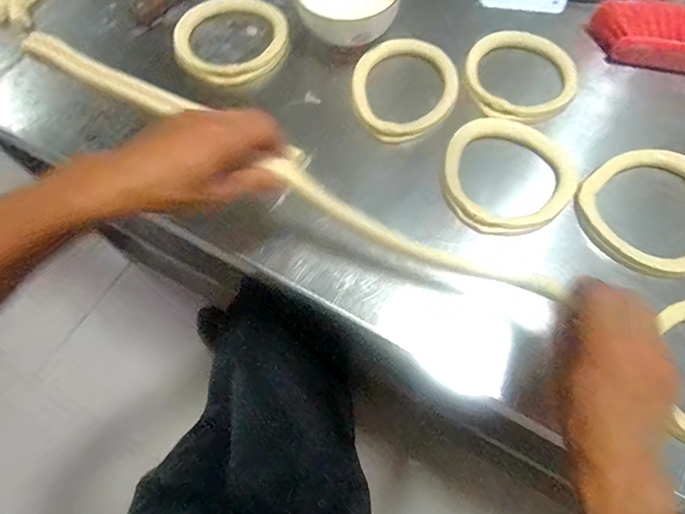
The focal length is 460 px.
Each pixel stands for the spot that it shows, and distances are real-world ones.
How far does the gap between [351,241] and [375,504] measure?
42.87 inches

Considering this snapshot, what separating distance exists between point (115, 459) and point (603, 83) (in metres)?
1.53

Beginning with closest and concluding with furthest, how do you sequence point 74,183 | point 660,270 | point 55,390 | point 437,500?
point 74,183, point 660,270, point 437,500, point 55,390

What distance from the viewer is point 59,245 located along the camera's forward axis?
0.37m

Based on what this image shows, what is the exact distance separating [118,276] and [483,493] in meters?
1.20

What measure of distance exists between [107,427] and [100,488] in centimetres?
16.5

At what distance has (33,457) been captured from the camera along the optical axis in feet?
4.37

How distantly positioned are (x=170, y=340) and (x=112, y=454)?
354mm

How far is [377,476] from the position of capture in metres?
1.33

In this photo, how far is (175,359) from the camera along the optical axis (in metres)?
1.46

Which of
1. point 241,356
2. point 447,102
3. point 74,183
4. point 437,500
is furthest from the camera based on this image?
point 437,500

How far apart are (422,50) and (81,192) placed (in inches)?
18.35

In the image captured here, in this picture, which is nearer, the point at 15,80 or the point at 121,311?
the point at 15,80

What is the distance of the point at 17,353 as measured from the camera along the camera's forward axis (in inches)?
52.70

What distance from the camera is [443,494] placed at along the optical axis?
1229mm

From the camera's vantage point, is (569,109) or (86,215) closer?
(86,215)

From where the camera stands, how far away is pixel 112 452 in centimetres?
137.5

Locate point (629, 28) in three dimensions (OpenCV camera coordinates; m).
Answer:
(0.388, -0.308, 0.606)

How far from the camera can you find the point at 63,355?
4.529 ft

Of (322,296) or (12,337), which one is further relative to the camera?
(12,337)

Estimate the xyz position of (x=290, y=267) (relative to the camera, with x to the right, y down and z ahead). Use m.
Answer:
(-0.057, 0.012, 0.504)

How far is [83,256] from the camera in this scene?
1.36 m

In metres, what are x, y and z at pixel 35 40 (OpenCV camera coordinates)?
(-0.423, -0.299, 0.657)
